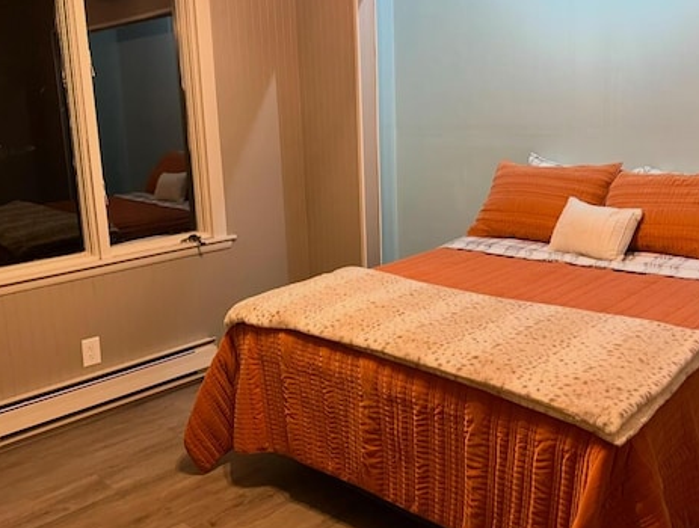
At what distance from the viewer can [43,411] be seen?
117 inches

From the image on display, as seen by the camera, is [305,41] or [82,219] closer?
[82,219]

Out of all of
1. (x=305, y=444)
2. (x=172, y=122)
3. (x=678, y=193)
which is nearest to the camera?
(x=305, y=444)

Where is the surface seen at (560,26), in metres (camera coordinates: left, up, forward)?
(-1.03, 1.16, 3.38)

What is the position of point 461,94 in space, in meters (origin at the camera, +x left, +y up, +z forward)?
(-0.61, 0.93, 3.78)

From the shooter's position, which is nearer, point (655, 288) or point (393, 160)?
point (655, 288)

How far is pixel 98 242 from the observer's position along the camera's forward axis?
317 centimetres

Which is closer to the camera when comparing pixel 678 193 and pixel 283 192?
pixel 678 193

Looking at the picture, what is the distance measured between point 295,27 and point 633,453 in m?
2.94

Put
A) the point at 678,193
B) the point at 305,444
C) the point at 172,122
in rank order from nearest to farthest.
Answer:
the point at 305,444
the point at 678,193
the point at 172,122

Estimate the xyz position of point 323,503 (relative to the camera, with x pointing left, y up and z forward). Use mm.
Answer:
(92, -840, 2470)

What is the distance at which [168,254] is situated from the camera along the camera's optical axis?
341cm

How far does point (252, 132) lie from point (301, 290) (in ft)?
4.77

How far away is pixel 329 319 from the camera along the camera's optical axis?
225 cm

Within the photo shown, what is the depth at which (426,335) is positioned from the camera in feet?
6.74

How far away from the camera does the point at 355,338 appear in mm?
2114

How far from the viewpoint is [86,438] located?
2.99m

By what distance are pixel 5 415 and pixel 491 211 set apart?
2.35 meters

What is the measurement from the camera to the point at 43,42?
2.94m

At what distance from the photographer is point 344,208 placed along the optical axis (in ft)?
12.7

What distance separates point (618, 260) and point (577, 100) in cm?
92

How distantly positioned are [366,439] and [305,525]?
1.39 feet

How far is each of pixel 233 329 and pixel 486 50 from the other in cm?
212
